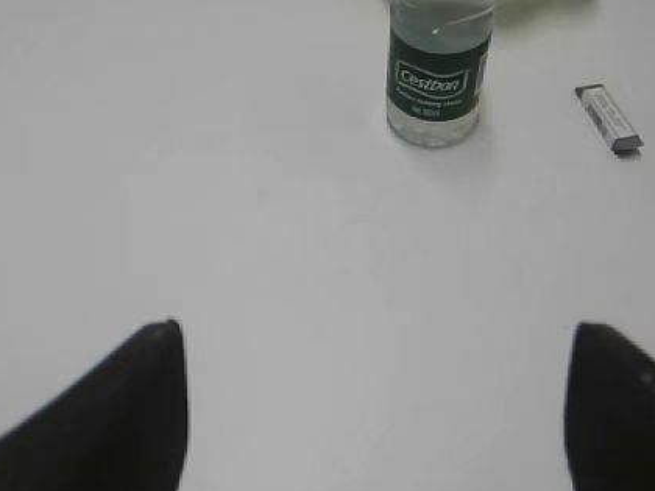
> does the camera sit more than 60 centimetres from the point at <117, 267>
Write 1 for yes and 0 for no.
0
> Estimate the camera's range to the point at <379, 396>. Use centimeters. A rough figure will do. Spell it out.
Thirty-eight centimetres.
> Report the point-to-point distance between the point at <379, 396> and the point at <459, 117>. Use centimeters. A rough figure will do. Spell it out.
Eighteen centimetres.
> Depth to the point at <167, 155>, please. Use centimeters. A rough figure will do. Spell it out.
Forty-seven centimetres.
